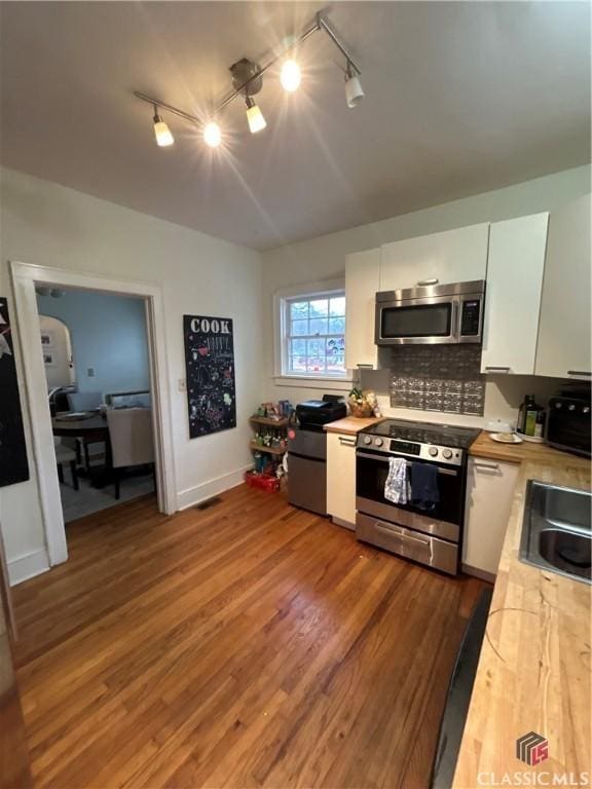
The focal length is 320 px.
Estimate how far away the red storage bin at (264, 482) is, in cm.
361.7
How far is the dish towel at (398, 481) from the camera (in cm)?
220.9
